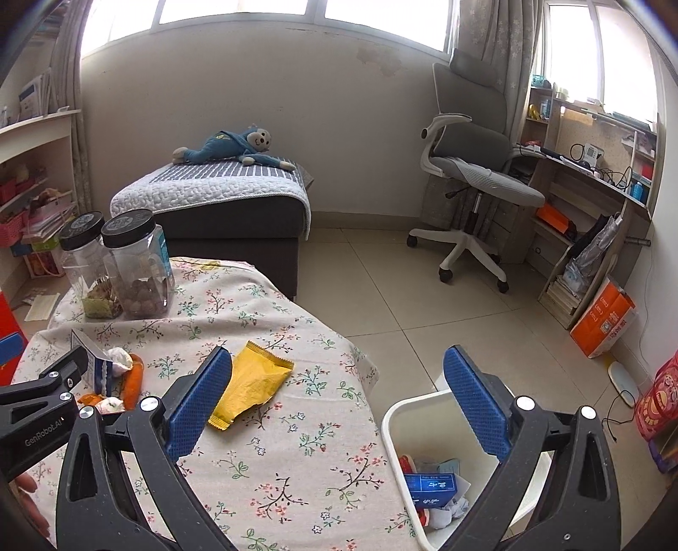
Need the closer of the point at (300, 156) and the point at (148, 272) to the camera.
The point at (148, 272)
Need the closer of the point at (527, 253) and the point at (198, 394) to the camera.
The point at (198, 394)
Need the closer of the point at (140, 288) and the point at (554, 198) to the camera.
The point at (140, 288)
The point at (284, 290) is how far from the camera (centimeters)? Roughly is fine.
About 76 centimetres
